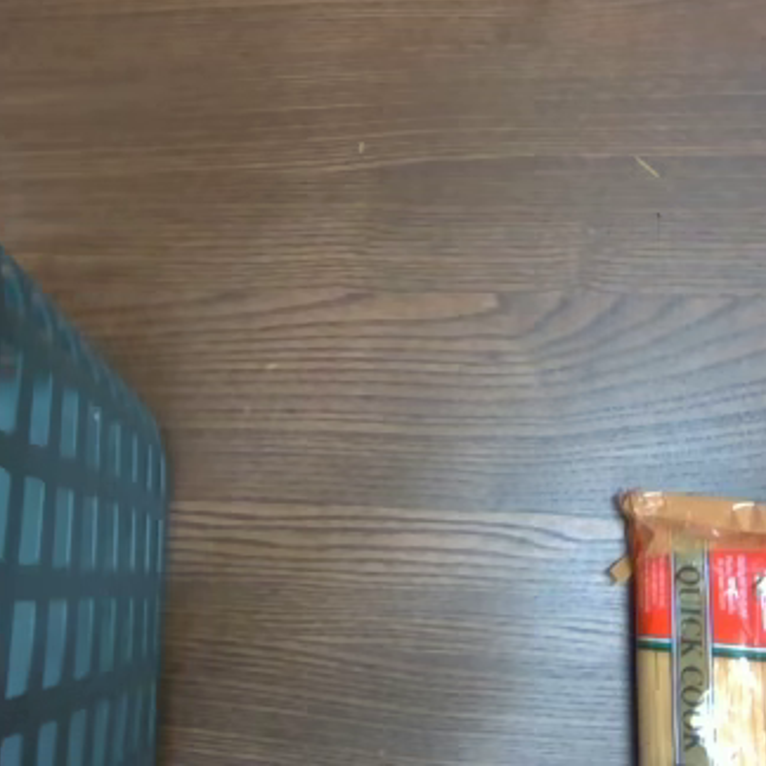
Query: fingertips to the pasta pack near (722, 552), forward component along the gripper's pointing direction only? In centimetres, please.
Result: Roughly 20.8 cm
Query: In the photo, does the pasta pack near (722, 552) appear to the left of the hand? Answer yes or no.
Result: No
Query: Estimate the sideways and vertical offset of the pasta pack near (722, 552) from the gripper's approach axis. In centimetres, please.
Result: Right 15.7 cm, down 17.4 cm
